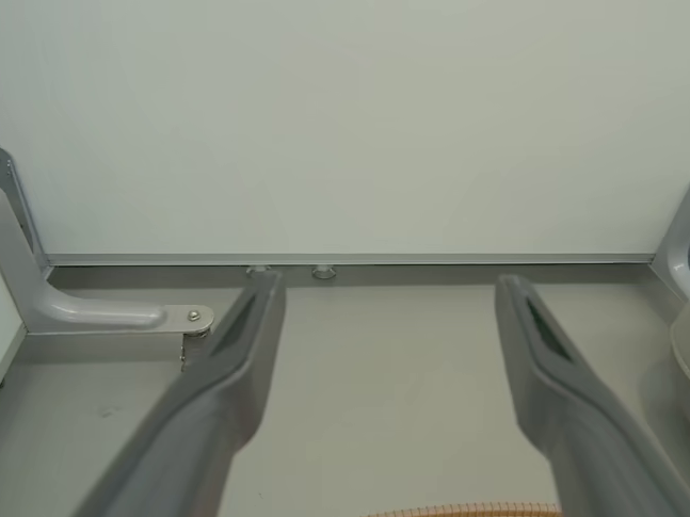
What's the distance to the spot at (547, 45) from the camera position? 23.9 in
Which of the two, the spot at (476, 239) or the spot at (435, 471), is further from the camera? The spot at (476, 239)
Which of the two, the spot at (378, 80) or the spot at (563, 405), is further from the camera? The spot at (378, 80)
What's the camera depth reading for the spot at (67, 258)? 28.5 in
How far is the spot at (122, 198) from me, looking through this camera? 26.6 in
